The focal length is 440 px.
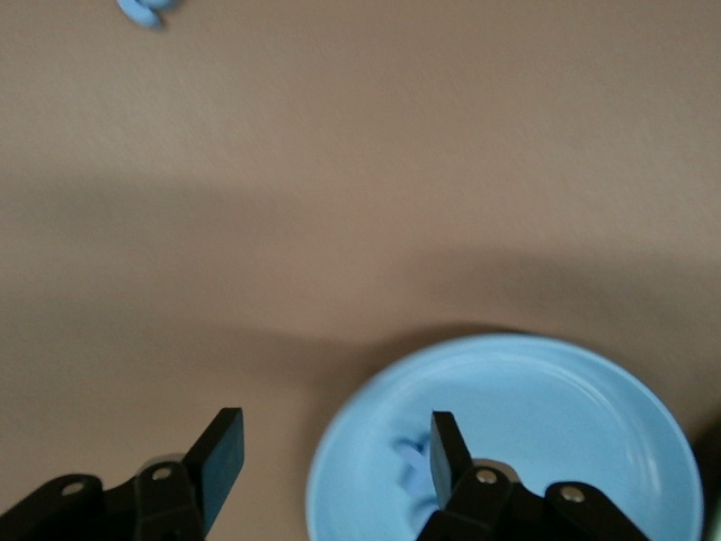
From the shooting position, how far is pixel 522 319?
229 mm

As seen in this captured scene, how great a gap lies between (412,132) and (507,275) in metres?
0.087

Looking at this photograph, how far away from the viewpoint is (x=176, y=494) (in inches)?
3.95

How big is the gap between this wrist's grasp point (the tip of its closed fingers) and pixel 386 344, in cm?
8.0

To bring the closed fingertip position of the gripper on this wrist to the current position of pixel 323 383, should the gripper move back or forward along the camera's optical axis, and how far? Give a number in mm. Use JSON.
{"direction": "forward", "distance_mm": 79}

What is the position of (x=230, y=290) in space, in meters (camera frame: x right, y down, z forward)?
(-0.073, 0.008, 0.237)

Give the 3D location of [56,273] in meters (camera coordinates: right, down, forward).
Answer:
(-0.172, -0.001, 0.242)

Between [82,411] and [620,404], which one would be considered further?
[82,411]

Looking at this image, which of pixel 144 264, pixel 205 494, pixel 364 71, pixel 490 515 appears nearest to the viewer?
pixel 490 515

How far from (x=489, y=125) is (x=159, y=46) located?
16.9 centimetres

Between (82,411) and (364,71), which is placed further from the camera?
(82,411)

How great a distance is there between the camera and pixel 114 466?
26.1 cm

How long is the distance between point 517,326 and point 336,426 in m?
0.108

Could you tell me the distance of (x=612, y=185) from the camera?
215mm

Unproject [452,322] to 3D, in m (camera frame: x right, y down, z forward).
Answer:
(0.047, 0.025, 0.232)

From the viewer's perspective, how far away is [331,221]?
0.227 meters

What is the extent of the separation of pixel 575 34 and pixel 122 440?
327mm

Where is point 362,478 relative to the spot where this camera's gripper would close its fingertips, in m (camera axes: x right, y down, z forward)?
(0.009, 0.052, 0.081)

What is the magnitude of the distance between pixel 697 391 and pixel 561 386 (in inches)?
2.96

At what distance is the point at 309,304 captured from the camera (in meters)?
0.235

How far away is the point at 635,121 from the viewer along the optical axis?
0.209 metres

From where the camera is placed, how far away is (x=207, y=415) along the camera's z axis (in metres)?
0.251

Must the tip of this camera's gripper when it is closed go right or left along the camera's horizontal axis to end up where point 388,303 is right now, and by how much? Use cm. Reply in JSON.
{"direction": "right", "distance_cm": 2.3}

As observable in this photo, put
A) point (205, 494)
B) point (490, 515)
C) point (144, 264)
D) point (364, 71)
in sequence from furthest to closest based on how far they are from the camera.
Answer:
point (144, 264)
point (364, 71)
point (205, 494)
point (490, 515)

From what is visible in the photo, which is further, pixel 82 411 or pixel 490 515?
pixel 82 411

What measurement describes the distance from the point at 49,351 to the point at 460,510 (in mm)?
257

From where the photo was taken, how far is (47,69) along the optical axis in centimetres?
22.3
